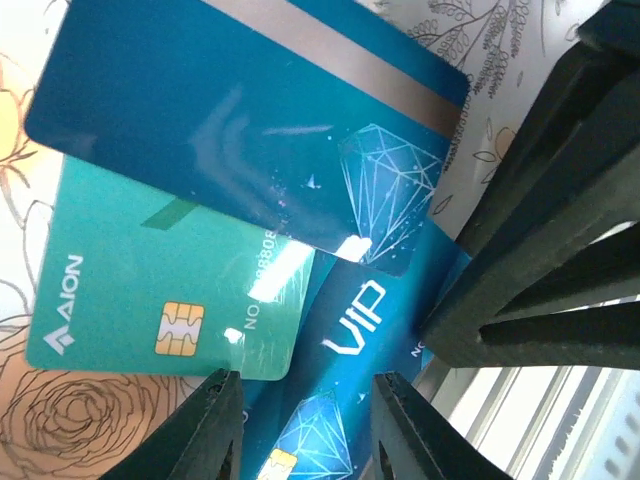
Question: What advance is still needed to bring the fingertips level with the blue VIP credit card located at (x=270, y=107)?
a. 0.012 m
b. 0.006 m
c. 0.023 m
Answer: c.

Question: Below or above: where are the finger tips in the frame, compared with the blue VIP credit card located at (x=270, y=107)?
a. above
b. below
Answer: b.

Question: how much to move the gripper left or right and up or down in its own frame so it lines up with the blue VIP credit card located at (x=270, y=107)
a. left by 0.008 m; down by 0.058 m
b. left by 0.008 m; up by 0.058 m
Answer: b.

